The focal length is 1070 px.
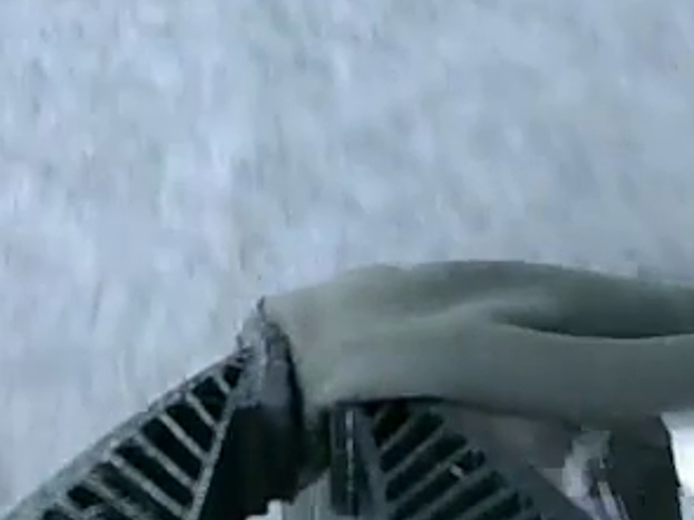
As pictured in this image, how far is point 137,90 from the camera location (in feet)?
1.018

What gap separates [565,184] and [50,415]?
0.148 meters

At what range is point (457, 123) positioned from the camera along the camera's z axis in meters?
0.291

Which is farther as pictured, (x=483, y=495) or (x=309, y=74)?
(x=309, y=74)

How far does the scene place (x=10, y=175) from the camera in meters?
0.307

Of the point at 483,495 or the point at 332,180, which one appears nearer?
the point at 483,495

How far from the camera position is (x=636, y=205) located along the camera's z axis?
276 millimetres

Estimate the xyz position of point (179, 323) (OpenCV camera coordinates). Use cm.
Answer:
(-4.4, 1.7, 28.4)

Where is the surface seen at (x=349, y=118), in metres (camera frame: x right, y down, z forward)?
(0.001, -0.039, 0.296)

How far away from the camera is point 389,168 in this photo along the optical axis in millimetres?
289

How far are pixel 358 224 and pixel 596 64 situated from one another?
7.9cm

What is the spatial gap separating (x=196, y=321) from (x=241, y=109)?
63 millimetres

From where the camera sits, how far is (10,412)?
28.5 centimetres

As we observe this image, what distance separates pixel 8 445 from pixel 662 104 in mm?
194

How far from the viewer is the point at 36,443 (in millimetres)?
281

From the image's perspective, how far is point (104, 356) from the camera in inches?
11.24

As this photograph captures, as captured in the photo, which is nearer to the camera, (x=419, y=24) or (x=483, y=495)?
(x=483, y=495)

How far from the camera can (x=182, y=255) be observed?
29.1 cm

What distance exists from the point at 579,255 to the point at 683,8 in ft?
0.254

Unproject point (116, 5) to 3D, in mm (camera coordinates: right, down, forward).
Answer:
(-70, -77, 322)

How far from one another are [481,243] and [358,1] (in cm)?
8.4
